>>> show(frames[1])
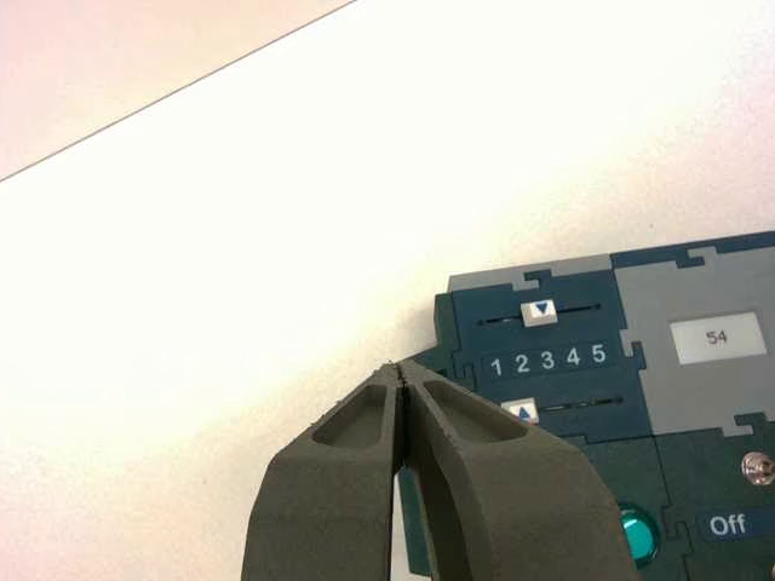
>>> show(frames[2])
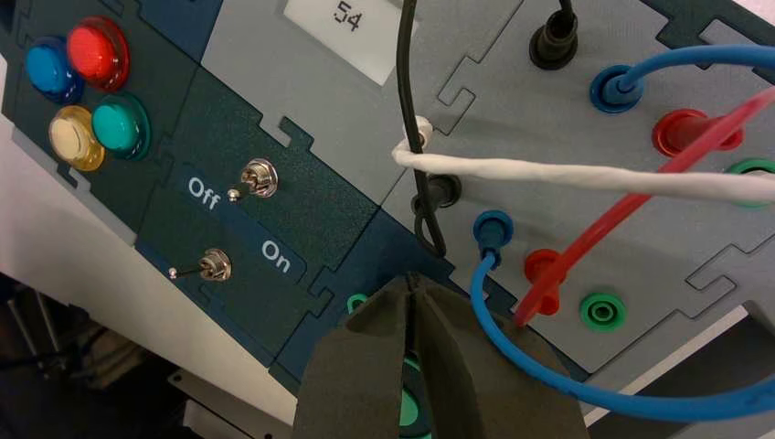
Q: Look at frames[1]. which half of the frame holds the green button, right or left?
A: right
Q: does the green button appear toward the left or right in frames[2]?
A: left
